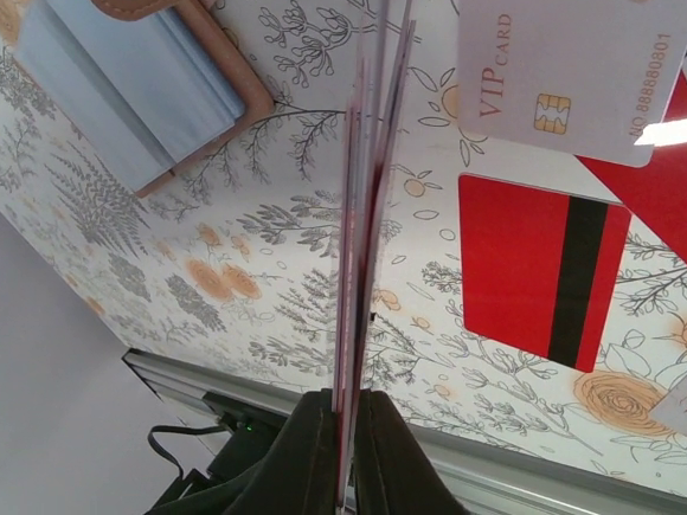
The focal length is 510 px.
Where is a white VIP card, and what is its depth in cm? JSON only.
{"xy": [578, 14], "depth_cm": 12.0}
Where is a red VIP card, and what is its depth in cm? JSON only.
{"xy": [544, 237], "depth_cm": 17.0}
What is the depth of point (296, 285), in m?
0.289
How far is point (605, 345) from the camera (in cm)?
18.6
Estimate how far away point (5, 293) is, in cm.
60.6
